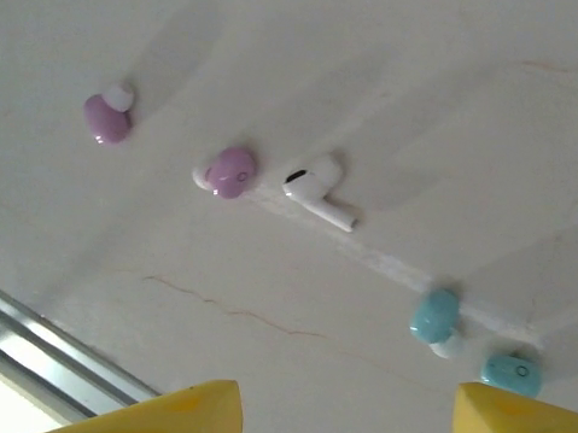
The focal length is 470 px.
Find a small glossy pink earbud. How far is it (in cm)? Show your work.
Location: (105, 110)
Edge pixels: (103, 93), (125, 137)
Size in the image = sqrt((125 - 103)^2 + (137 - 93)^2) = 49 px
True size ≈ 2.0 cm
Distance from the camera = focal length * true size / size in the image = 470 * 2.0 / 49 = 19.2 cm
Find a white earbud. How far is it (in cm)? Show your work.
Location: (307, 186)
Edge pixels: (313, 213), (341, 169)
Size in the image = sqrt((341 - 313)^2 + (213 - 169)^2) = 52 px
True size ≈ 2.1 cm
Distance from the camera = focal length * true size / size in the image = 470 * 2.1 / 52 = 19.0 cm
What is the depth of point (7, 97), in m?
0.228
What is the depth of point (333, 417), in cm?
21.9
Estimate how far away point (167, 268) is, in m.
0.226
